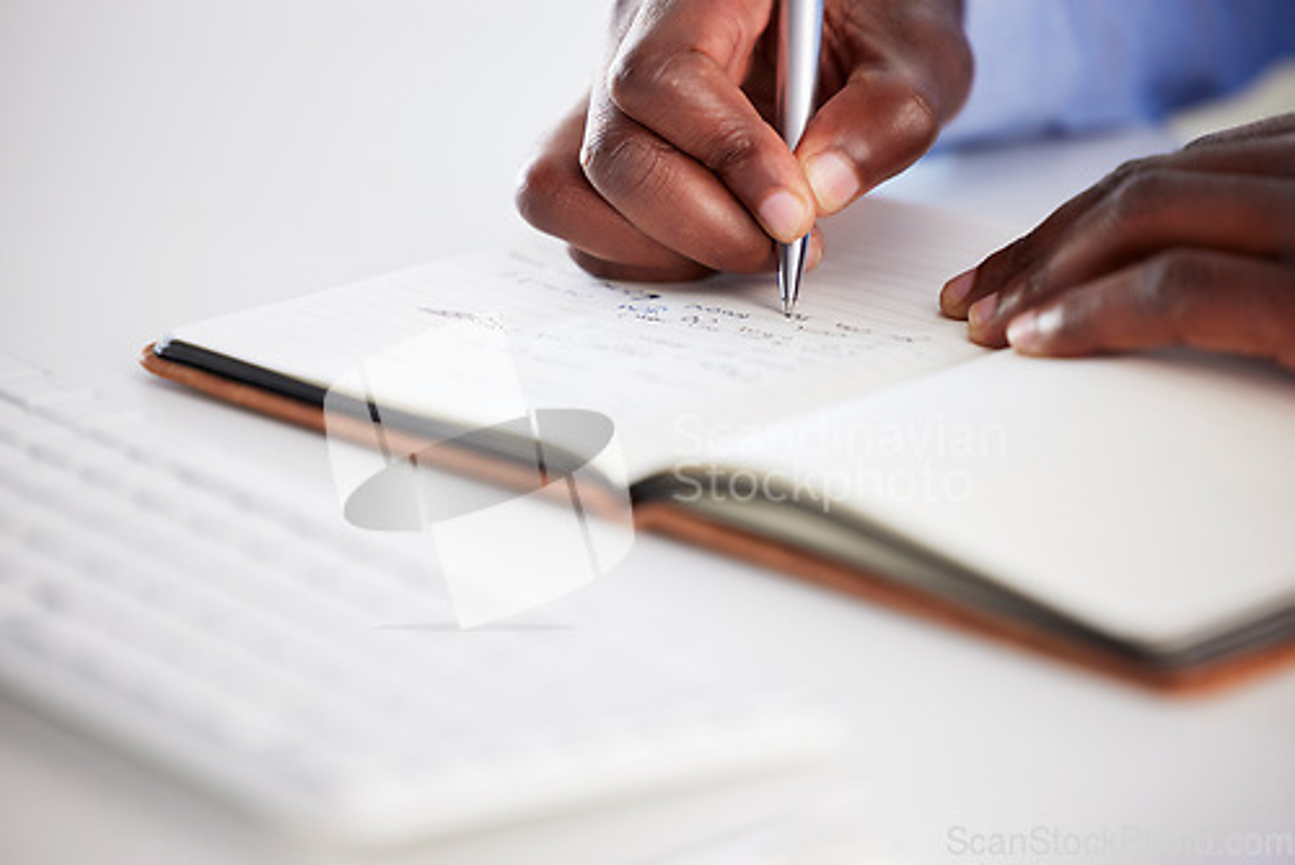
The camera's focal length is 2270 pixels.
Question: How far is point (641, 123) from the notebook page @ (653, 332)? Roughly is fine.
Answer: 6 centimeters.

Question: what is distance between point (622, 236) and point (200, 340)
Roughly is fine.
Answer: 11 centimeters.

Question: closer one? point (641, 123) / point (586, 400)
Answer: Point (586, 400).

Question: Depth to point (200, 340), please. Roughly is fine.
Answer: 52 centimeters.

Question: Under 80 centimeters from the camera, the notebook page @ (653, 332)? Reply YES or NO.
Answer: YES.

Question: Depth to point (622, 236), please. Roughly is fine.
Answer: 57 centimeters.

